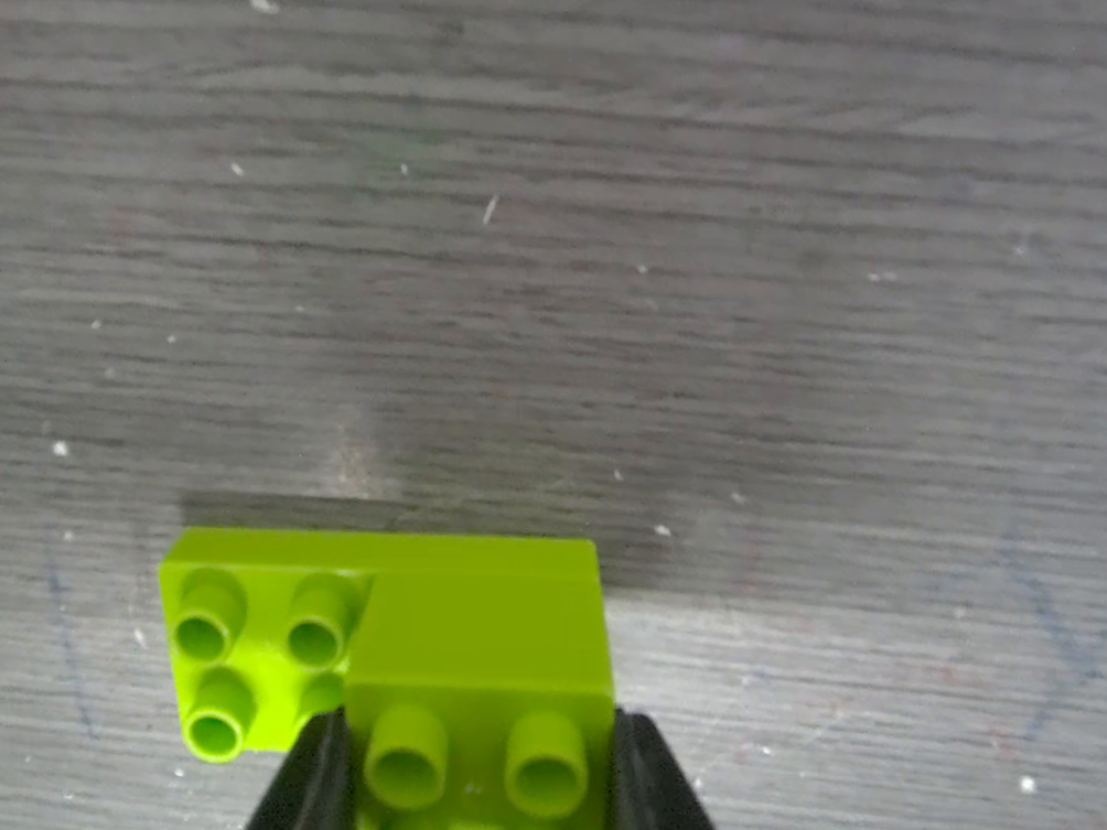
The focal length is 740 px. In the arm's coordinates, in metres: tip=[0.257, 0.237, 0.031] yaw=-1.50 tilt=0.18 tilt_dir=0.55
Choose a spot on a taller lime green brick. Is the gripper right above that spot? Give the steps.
Taller lime green brick: pixel (484, 659)
Where the gripper would land: (510, 748)
Error right in the picture: about -0.003 m
Error up in the picture: about 0.016 m
Picture right, in the arm's axes = (cos(yaw), sin(yaw)) = (cos(-1.50), sin(-1.50)) = (0.071, -0.997)
Picture up, in the arm's axes = (-sin(yaw), cos(yaw)) = (0.997, 0.071)
Move = error right * picture right + error up * picture up = -0.003 * (0.071, -0.997) + 0.016 * (0.997, 0.071) = (0.016, 0.004) m
Target = tip + move = (0.257, 0.237) + (0.016, 0.004) = (0.273, 0.241) m
Length of the move = sqrt(0.016^2 + 0.004^2) = 0.016 m
Lined up (within 0.02 m)? 0.016 < 0.02, so yes
